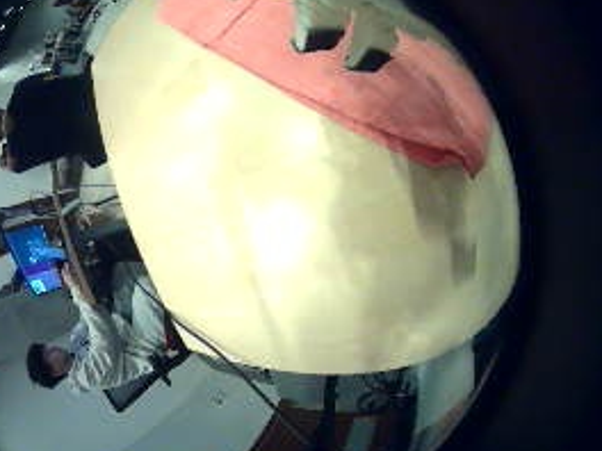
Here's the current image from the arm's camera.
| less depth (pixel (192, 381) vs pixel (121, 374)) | pixel (121, 374) |
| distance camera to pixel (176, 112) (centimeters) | 13 |
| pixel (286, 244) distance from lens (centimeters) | 14 |
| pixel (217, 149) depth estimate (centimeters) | 13 |
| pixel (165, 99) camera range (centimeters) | 12 |
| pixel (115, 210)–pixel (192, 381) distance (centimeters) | 212 |
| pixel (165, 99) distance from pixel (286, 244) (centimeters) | 21 |
